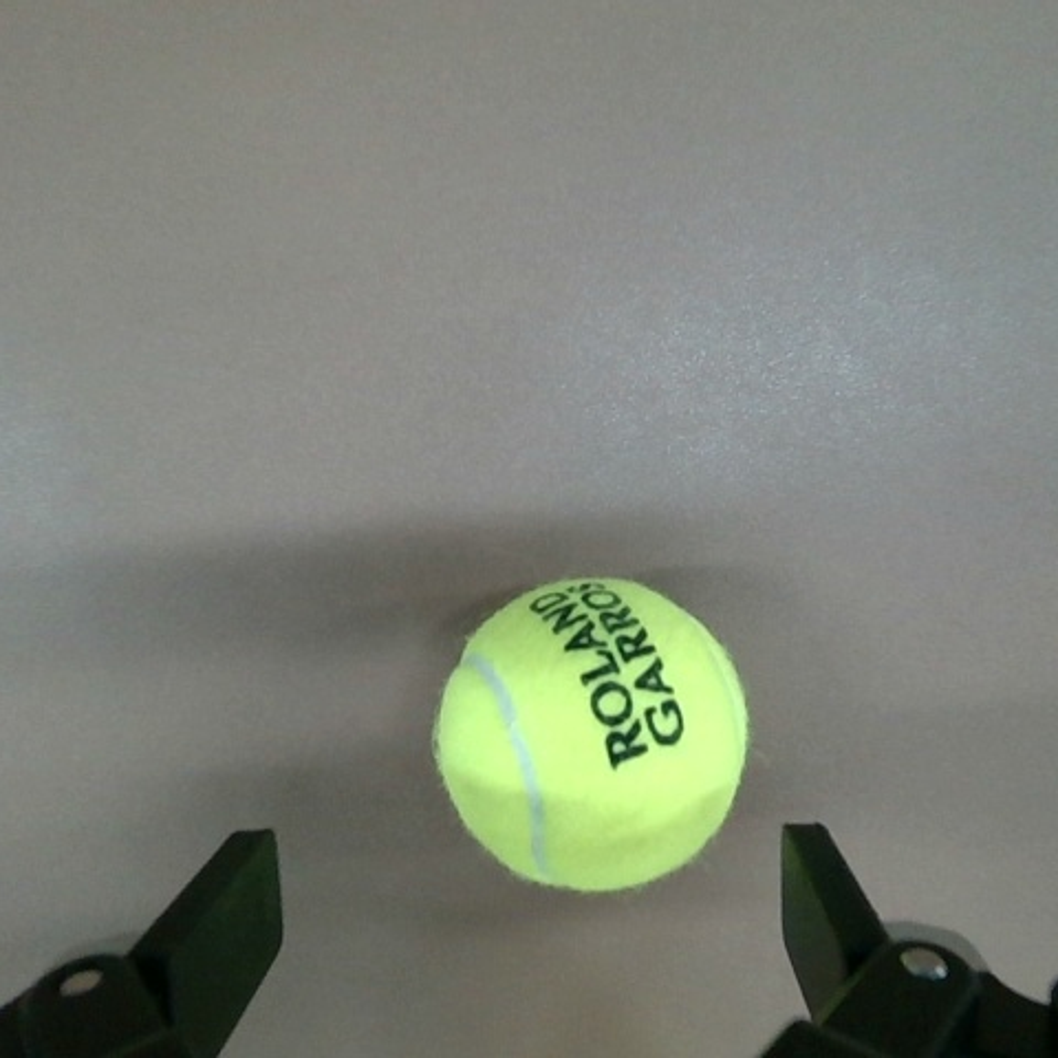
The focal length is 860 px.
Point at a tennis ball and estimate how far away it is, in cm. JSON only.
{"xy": [594, 721], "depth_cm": 16.3}
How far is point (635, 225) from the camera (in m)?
0.212
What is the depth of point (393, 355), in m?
0.216
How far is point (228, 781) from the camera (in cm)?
22.4
